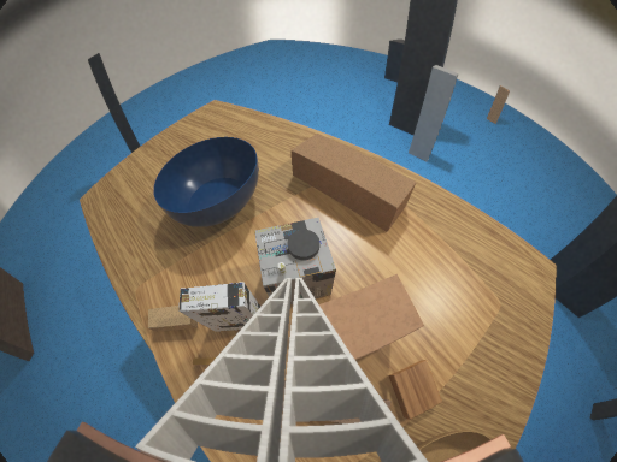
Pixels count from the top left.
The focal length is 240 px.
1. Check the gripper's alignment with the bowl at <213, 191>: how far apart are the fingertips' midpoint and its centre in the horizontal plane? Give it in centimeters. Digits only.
25
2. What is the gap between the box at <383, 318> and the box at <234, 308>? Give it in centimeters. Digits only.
6
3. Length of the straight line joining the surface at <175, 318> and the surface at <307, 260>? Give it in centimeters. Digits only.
18
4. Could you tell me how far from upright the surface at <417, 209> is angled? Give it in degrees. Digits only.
89
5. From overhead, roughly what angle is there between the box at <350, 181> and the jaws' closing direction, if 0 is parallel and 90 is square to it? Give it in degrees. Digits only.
42
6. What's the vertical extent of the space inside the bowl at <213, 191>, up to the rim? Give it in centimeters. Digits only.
7
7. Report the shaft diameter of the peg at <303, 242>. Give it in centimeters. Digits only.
3
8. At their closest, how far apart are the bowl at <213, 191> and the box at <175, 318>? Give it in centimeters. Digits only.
11
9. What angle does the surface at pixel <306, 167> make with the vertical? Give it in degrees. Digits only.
0
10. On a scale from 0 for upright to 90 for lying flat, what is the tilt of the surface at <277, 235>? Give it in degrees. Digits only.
90
